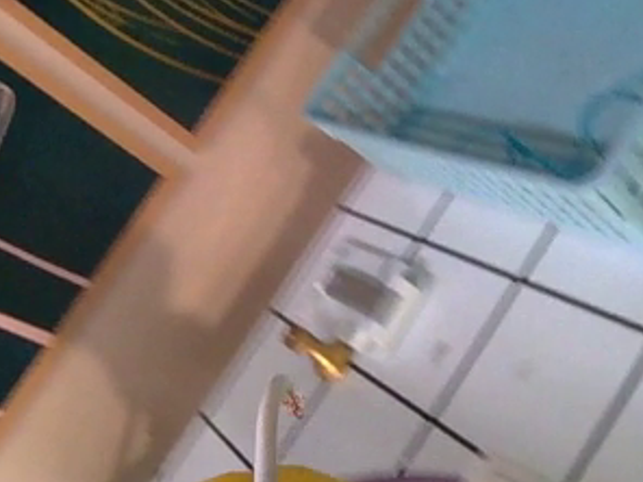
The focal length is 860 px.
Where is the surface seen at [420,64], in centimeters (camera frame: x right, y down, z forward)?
(7.8, -14.3, 69.4)

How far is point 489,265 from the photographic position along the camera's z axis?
56.0cm

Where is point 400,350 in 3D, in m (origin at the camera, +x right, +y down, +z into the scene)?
(0.050, 0.071, 0.573)

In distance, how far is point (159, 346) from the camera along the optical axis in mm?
739

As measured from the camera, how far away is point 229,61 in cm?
70.8

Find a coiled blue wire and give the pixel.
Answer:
(526, 137)

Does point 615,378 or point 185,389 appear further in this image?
point 185,389

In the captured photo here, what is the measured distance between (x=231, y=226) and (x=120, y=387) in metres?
0.17

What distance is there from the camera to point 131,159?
0.69 meters

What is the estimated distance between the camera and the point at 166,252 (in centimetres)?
72.1

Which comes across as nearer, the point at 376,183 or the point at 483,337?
the point at 483,337

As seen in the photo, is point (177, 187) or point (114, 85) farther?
point (177, 187)

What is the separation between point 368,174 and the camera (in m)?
0.70

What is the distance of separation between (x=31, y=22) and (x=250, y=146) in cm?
21.2

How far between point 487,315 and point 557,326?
5.0 cm

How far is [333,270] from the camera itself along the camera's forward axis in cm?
62.6

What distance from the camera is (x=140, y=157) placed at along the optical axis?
2.263 ft

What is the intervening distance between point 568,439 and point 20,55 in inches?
17.98
